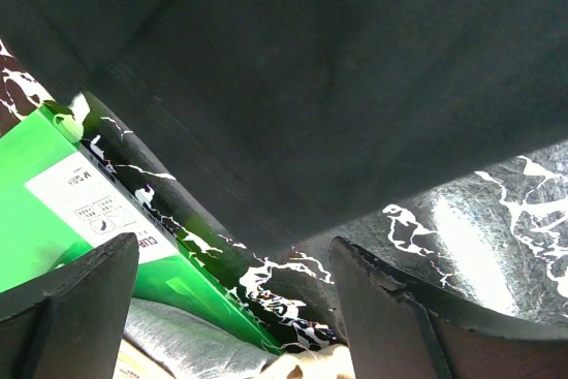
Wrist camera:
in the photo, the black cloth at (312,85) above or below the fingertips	above
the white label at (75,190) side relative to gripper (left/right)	left
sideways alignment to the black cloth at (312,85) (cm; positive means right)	+2.9
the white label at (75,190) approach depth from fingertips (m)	0.046
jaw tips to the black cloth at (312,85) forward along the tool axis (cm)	4.9
